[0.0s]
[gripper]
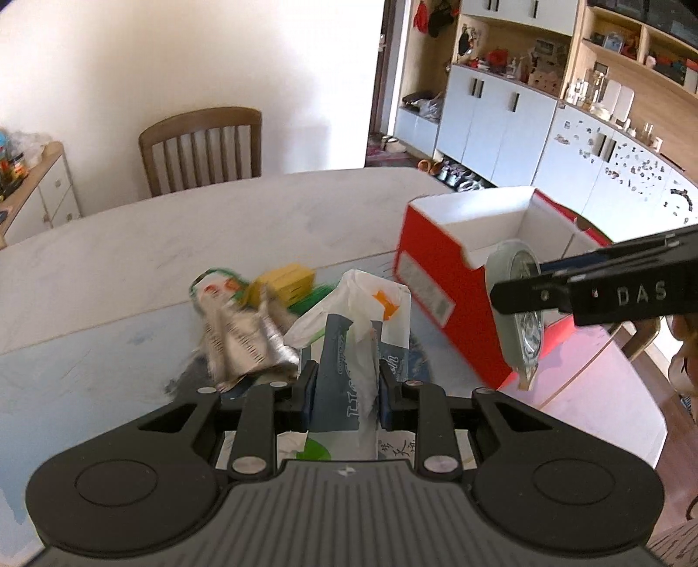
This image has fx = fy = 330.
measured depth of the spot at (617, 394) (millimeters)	306
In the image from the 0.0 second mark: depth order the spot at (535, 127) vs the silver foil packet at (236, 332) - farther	spot at (535, 127)
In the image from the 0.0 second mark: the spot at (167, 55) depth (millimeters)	762
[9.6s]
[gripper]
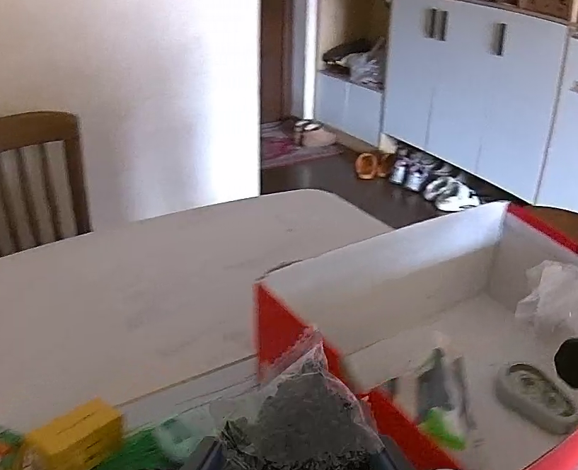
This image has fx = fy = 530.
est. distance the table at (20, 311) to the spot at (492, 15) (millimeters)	2109
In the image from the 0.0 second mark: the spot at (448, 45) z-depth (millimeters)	2243
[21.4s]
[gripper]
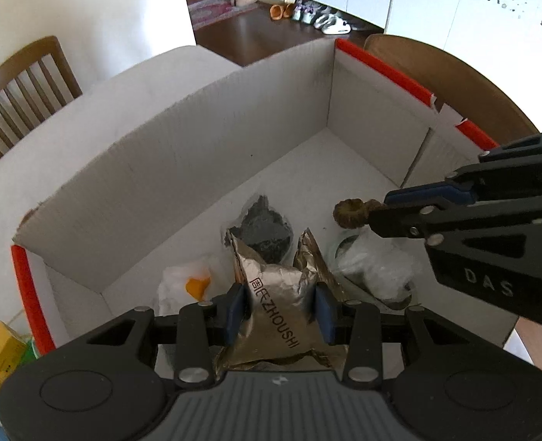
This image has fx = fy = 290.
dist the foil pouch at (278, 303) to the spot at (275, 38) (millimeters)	2075
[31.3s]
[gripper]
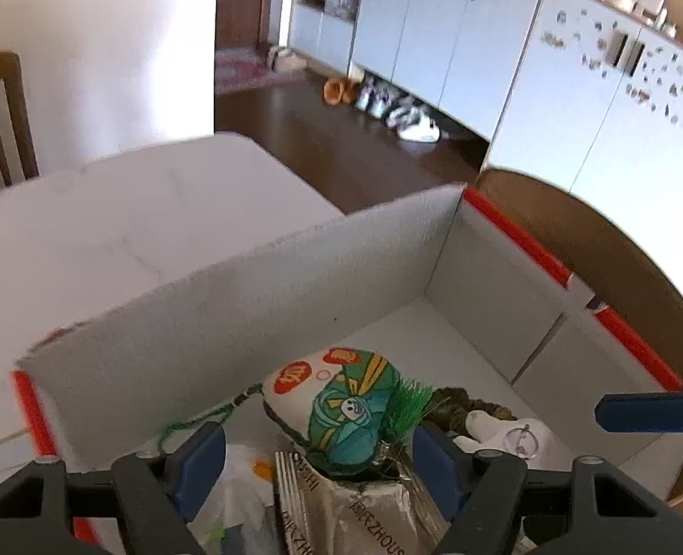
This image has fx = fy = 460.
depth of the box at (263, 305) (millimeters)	237
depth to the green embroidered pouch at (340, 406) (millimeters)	194
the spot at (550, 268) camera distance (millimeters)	252
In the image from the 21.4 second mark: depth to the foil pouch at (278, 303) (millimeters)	137
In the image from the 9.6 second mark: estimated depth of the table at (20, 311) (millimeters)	481
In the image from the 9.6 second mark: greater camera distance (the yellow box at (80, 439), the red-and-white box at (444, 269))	red-and-white box
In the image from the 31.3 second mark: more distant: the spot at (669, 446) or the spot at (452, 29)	spot at (452, 29)
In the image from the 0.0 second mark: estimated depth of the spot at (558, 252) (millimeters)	437
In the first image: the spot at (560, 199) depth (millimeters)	1643
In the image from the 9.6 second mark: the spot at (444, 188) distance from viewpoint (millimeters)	2384
